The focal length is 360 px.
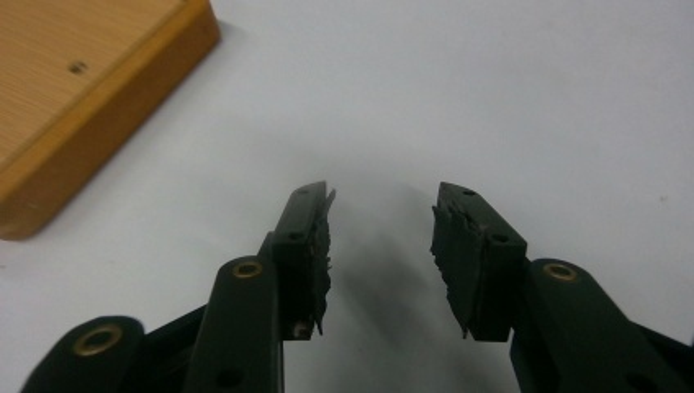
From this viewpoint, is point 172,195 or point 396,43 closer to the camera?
point 172,195

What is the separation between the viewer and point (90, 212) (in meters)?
0.126

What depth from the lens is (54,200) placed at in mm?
120

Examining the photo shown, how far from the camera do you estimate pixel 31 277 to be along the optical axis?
11.5 centimetres

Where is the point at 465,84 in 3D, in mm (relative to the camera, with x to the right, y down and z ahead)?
(54, -50, 160)

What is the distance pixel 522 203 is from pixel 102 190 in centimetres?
15.6

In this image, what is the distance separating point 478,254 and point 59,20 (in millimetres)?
180

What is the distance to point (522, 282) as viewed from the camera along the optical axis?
0.069 meters

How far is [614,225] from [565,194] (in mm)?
19

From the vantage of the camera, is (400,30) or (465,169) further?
(400,30)

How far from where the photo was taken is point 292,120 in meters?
0.148

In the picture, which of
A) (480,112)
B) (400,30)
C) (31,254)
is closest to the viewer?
(31,254)

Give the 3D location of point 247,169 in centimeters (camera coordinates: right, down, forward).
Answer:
(-3.8, -1.0, 13.6)

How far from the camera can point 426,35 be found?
0.575 ft

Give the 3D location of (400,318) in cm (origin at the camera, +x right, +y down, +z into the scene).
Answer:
(1.7, 3.8, 11.2)

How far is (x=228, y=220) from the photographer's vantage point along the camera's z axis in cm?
12.6

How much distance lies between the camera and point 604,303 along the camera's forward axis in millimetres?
59

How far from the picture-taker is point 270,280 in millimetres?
67

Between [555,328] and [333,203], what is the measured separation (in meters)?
0.085

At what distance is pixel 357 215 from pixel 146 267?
2.88 inches

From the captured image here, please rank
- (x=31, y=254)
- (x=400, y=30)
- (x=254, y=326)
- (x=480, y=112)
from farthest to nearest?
(x=400, y=30) → (x=480, y=112) → (x=31, y=254) → (x=254, y=326)

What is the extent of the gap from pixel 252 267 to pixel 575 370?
0.056 m

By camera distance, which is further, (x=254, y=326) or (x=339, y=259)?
(x=339, y=259)
